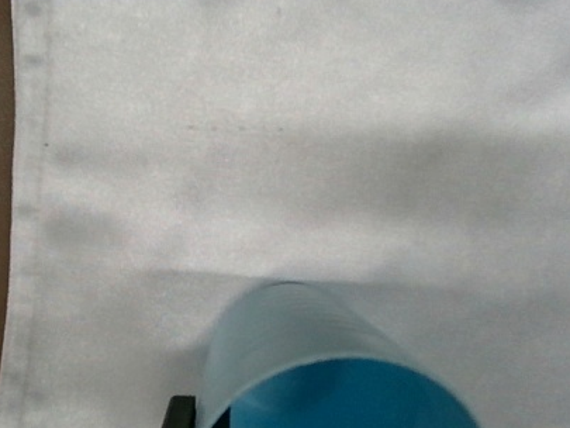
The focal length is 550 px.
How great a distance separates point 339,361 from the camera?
21.1cm

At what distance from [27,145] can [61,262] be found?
44mm

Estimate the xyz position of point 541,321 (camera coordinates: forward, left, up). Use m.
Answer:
(0.217, -0.098, -0.042)

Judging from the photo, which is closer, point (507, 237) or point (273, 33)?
point (273, 33)

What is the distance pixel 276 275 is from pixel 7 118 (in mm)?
112

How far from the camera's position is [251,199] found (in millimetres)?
198

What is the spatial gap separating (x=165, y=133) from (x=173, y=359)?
84mm

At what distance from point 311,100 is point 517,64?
74 mm

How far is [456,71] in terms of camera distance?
0.20 metres

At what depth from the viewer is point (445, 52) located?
19.9cm

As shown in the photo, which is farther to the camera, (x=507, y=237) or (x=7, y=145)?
(x=507, y=237)

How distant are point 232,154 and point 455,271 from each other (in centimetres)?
9.4

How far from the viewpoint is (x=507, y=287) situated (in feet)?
0.70

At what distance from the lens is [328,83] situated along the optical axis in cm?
19.5

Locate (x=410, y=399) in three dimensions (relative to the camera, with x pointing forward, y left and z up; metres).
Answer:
(0.179, -0.040, -0.060)

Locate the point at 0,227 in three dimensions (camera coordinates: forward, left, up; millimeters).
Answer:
(192, 105, -5)

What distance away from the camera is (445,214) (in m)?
0.21

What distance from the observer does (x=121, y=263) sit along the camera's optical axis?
195mm

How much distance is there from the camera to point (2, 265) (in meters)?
0.19

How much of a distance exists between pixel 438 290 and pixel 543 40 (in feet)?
0.32
